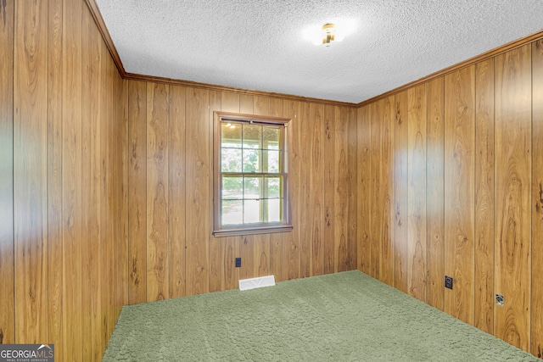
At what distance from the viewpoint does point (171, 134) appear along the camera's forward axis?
9.80 ft

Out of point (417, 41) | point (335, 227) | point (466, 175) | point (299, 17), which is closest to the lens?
point (299, 17)

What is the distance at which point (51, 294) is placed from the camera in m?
1.15

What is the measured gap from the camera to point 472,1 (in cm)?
163

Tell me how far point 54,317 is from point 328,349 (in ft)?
6.14

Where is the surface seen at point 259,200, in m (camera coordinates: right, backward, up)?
(-0.17, -3.47, -0.26)

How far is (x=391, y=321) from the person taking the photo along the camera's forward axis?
2.50 meters

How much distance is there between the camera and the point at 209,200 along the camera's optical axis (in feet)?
10.3

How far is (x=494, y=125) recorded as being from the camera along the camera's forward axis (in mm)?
2289

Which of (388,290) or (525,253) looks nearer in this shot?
(525,253)

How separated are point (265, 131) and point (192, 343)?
8.25 ft

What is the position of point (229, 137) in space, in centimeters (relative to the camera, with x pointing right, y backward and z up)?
(-54, -332, 56)

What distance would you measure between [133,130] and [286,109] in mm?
1912

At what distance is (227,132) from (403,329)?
2844mm

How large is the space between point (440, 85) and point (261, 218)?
2598mm

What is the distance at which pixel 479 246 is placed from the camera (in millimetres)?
2389

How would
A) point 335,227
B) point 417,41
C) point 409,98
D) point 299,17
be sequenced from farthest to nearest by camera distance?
1. point 335,227
2. point 409,98
3. point 417,41
4. point 299,17

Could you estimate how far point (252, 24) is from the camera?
190cm

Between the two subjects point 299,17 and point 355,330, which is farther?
point 355,330

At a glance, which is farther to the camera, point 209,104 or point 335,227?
point 335,227

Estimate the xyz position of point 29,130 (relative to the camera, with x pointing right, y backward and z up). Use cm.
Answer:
(-95, -100, 20)

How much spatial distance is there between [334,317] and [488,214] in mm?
1727

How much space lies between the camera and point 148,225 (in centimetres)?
289
